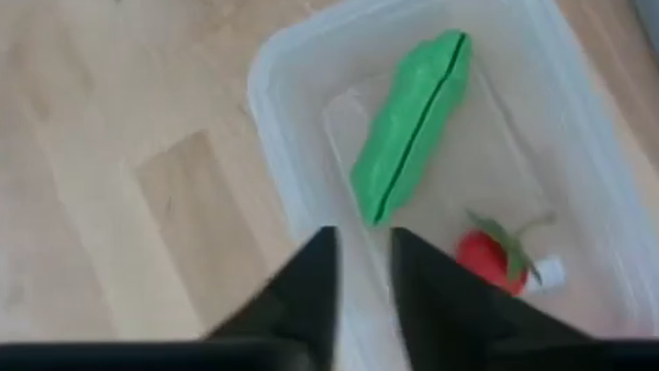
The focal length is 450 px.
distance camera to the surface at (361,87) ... 21.9 cm.
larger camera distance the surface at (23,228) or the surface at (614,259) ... The surface at (23,228).
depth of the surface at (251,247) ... 23.1 cm.
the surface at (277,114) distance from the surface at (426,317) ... 16.3 cm.
